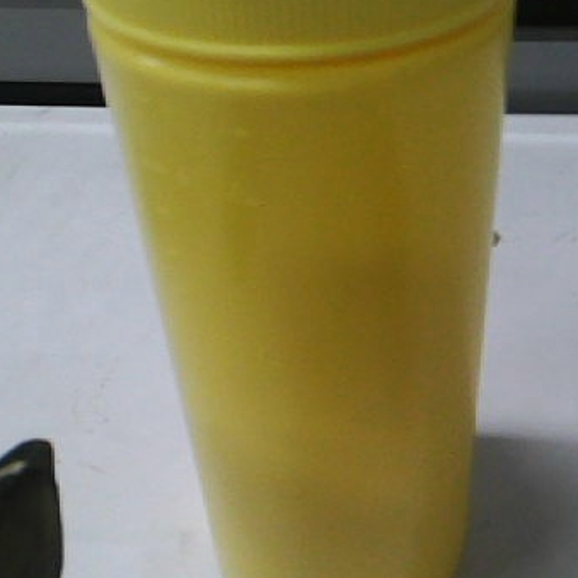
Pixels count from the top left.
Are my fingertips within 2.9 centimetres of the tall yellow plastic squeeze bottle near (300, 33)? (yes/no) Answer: no
